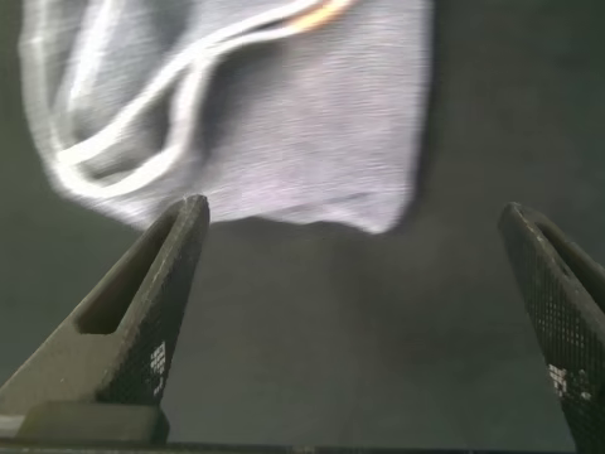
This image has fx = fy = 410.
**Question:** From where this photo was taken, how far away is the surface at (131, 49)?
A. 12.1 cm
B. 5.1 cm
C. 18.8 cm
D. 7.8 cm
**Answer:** C

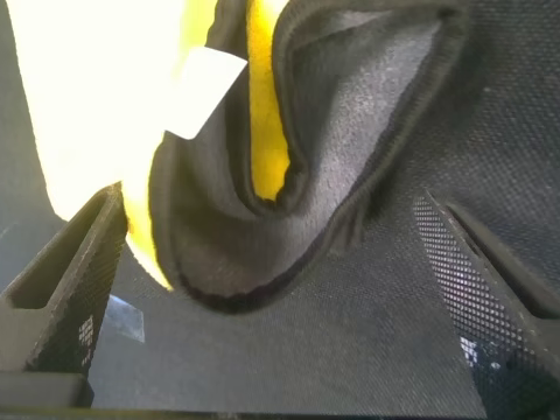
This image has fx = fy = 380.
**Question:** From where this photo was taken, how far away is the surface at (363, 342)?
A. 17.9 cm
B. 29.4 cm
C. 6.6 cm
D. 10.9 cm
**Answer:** A

